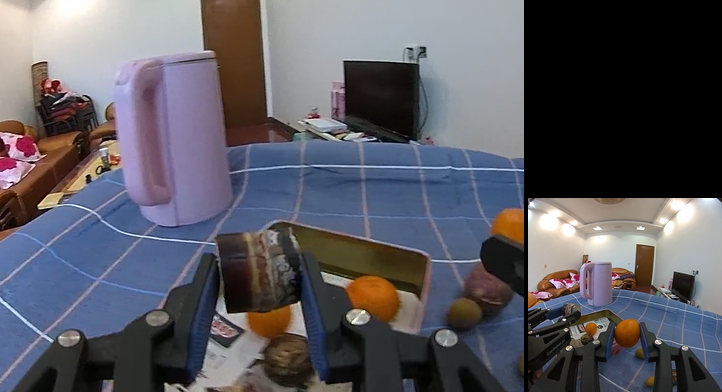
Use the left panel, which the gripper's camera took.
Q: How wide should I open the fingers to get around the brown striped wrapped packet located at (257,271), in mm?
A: 28
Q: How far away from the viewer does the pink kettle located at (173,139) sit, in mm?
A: 331
